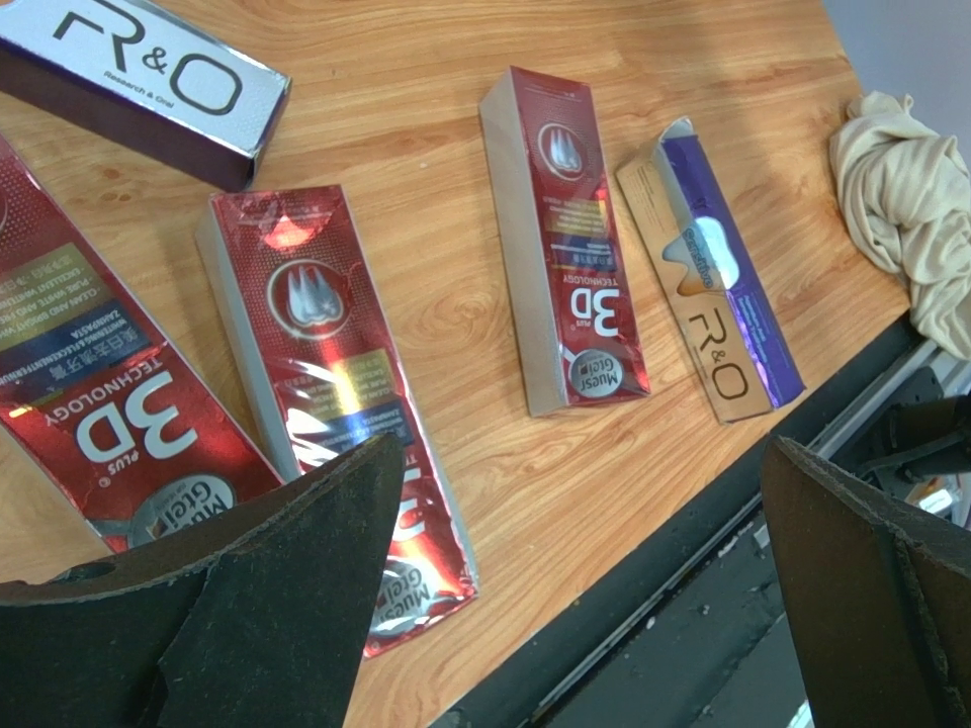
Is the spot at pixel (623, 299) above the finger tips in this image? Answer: yep
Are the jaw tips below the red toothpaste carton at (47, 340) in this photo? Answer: yep
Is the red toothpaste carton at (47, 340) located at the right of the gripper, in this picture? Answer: nope
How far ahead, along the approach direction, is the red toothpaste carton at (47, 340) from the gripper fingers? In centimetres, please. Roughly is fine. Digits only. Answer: 7
